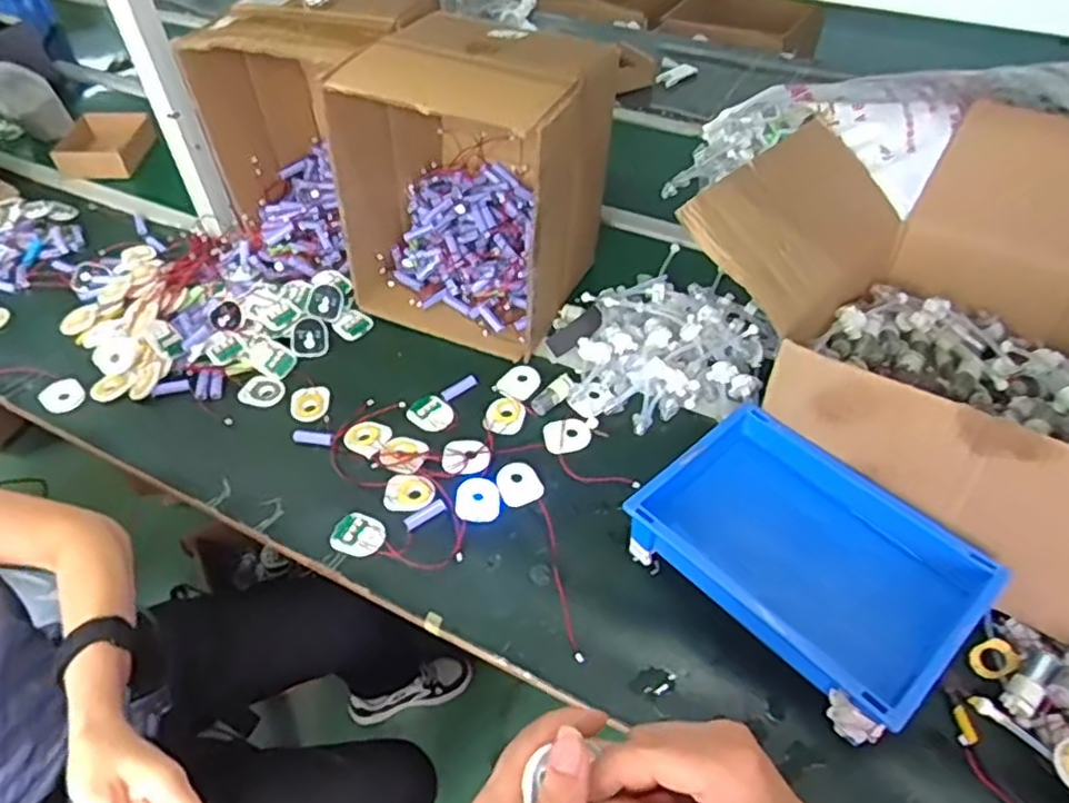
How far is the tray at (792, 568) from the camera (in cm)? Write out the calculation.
Endpoints: (675, 459), (954, 658)
True size ≈ 36.1 cm
Apparent size = √((954 - 675)² + (658 - 459)²) = 343 px
Focal length ≈ 720 px
Distance = focal length × true size / apparent size = 720 × 36.1 / 343 = 75.8 cm
